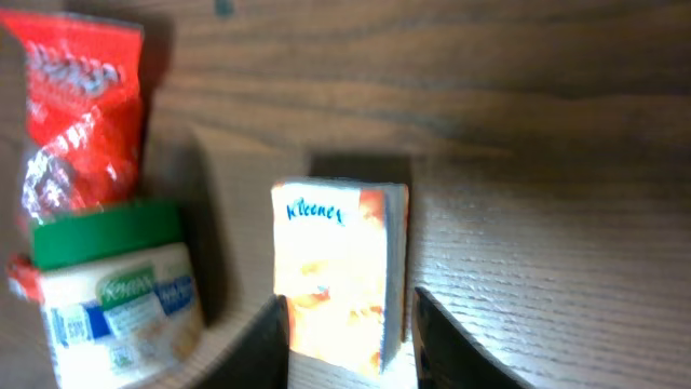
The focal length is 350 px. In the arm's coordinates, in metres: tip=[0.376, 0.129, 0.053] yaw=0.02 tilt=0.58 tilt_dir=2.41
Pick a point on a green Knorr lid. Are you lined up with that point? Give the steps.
Green Knorr lid: pixel (137, 226)
Where the gripper would land: (383, 286)
Gap right in the image ≈ -0.122 m
Gap up in the image ≈ 0.014 m
Image right, in the arm's axes = (cos(yaw), sin(yaw)) = (cos(0.02), sin(0.02)) = (1.000, 0.020)
Image up, in the arm's axes = (-sin(yaw), cos(yaw)) = (-0.020, 1.000)
Move = gap right × image right + gap up × image up = -0.122 × (1.000, 0.020) + 0.014 × (-0.020, 1.000) = (-0.122, 0.012) m
Goal = tip + move = (0.376, 0.129) + (-0.122, 0.012) = (0.254, 0.141) m
Length of the move = √((-0.122)² + 0.012²) = 0.123 m
Lined up (within 0.02 m)? 0.123 ≥ 0.02, so no
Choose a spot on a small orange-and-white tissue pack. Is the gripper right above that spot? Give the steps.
Small orange-and-white tissue pack: pixel (339, 217)
Where the gripper would land: (383, 286)
Gap right in the image ≈ -0.017 m
Gap up in the image ≈ 0.024 m
Image right, in the arm's axes = (cos(yaw), sin(yaw)) = (cos(0.02), sin(0.02)) = (1.000, 0.020)
Image up, in the arm's axes = (-sin(yaw), cos(yaw)) = (-0.020, 1.000)
Move = gap right × image right + gap up × image up = -0.017 × (1.000, 0.020) + 0.024 × (-0.020, 1.000) = (-0.017, 0.024) m
Goal = tip + move = (0.376, 0.129) + (-0.017, 0.024) = (0.359, 0.153) m
Length of the move = √((-0.017)² + 0.024²) = 0.029 m
Lined up (within 0.02 m)? 0.029 ≥ 0.02, so no
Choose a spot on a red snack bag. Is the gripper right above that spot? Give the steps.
Red snack bag: pixel (82, 50)
Where the gripper would land: (383, 286)
Gap right in the image ≈ -0.180 m
Gap up in the image ≈ 0.110 m
Image right, in the arm's axes = (cos(yaw), sin(yaw)) = (cos(0.02), sin(0.02)) = (1.000, 0.020)
Image up, in the arm's axes = (-sin(yaw), cos(yaw)) = (-0.020, 1.000)
Move = gap right × image right + gap up × image up = -0.180 × (1.000, 0.020) + 0.110 × (-0.020, 1.000) = (-0.182, 0.106) m
Goal = tip + move = (0.376, 0.129) + (-0.182, 0.106) = (0.194, 0.235) m
Length of the move = √((-0.182)² + 0.106²) = 0.211 m
Lined up (within 0.02 m)? 0.211 ≥ 0.02, so no
